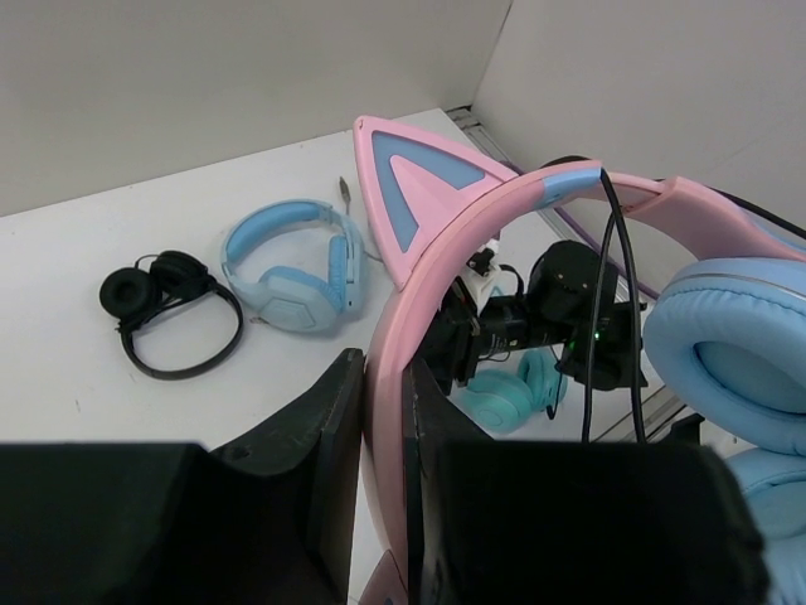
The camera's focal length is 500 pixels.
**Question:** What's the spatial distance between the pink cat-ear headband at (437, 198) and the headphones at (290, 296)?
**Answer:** Best guess: 0.499 m.

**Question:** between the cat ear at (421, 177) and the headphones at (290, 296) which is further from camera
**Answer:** I think the headphones.

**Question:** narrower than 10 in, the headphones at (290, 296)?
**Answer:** Yes

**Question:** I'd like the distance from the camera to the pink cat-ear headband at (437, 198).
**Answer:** 0.141 m or so.

